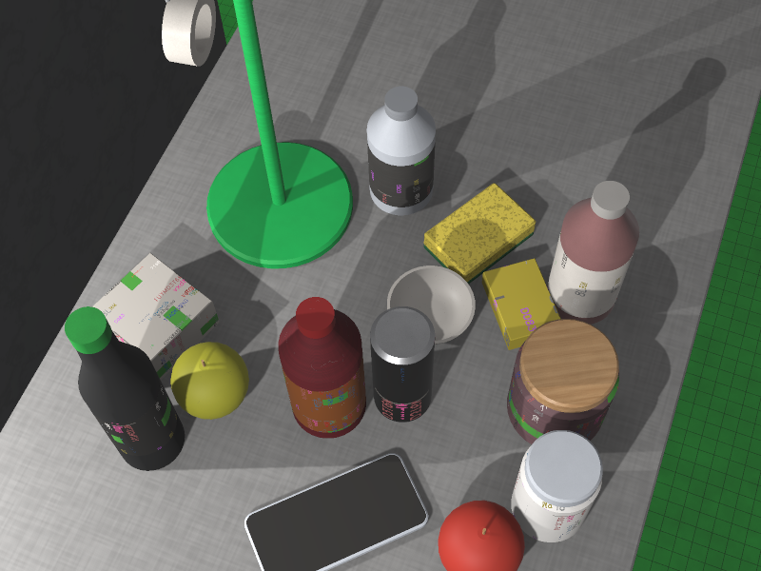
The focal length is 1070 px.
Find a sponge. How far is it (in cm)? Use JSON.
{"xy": [479, 233], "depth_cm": 103.8}
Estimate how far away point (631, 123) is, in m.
1.130
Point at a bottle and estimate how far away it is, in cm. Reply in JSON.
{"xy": [400, 153], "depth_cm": 99.0}
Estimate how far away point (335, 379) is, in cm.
85.8
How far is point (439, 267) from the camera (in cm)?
102.1
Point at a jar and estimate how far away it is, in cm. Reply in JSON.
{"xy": [556, 485], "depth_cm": 82.7}
